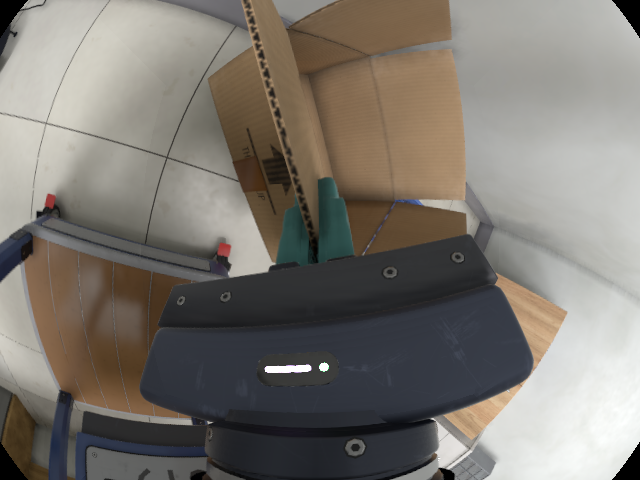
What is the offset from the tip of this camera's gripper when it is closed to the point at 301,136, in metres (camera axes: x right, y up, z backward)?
(-0.008, 0.020, 0.043)

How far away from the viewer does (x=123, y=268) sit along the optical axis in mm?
324

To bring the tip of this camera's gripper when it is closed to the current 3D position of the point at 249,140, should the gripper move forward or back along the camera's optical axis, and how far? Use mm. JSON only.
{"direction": "forward", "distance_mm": 105}

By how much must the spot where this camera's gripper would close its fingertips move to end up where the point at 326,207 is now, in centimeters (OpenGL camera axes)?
(0.5, -1.5, 3.6)

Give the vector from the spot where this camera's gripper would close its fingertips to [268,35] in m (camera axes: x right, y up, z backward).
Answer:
(-0.020, 0.052, 0.084)

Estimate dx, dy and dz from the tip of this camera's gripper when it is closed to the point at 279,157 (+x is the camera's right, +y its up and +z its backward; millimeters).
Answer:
(-45, 63, -97)

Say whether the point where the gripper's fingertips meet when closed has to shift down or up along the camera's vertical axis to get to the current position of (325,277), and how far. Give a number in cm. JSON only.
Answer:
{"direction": "down", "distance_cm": 4.2}

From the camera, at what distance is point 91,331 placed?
0.997 feet

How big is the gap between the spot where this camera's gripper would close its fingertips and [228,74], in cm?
21.0

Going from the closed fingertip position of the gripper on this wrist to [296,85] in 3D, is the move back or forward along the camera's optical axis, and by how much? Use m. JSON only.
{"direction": "back", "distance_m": 0.023}

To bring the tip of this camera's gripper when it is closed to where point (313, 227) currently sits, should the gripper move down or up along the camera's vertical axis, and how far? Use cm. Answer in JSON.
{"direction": "down", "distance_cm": 2.7}

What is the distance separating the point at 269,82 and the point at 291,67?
79 millimetres

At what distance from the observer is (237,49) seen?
401 millimetres

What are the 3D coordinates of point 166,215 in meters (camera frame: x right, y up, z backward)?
(-0.380, 0.061, -0.475)

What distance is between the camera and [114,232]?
410 mm

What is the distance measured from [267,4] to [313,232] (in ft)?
0.402

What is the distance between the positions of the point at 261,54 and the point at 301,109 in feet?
0.241

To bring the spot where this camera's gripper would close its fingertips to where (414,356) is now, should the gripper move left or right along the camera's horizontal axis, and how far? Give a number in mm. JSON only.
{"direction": "right", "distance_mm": 21}

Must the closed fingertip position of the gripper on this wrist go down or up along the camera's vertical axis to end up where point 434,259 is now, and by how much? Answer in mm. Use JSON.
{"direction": "down", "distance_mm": 37}

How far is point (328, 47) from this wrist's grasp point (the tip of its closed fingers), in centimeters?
24.8
